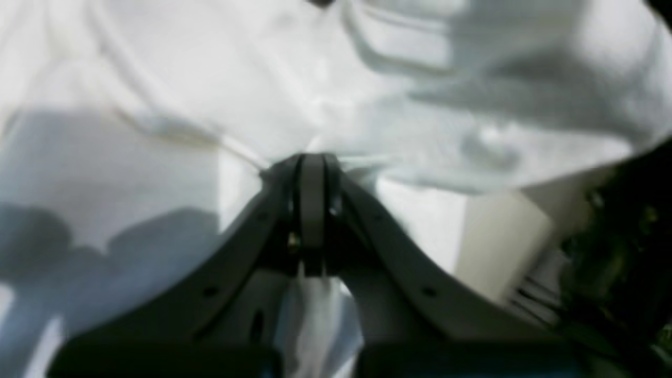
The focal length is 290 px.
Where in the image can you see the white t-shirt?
(210, 79)

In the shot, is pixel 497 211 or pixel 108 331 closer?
pixel 108 331

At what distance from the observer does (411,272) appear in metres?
0.06

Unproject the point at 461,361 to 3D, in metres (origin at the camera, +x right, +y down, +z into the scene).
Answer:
(0.016, 0.022, 0.037)

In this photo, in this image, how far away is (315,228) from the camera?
91 millimetres

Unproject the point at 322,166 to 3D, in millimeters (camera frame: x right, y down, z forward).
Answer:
(-5, -8, 101)

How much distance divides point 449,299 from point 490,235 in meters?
0.21

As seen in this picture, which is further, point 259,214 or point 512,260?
point 512,260

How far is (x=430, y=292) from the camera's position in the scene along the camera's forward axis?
5.9 centimetres

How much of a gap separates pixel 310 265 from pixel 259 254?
3.1 cm

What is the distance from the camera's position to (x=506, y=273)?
28.0 centimetres

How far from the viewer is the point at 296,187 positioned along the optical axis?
0.10 metres

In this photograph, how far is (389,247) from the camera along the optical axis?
0.235 feet

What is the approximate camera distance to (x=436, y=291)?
2.30 inches

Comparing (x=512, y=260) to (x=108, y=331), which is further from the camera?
(x=512, y=260)

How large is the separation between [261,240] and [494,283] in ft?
0.89

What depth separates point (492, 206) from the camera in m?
0.22
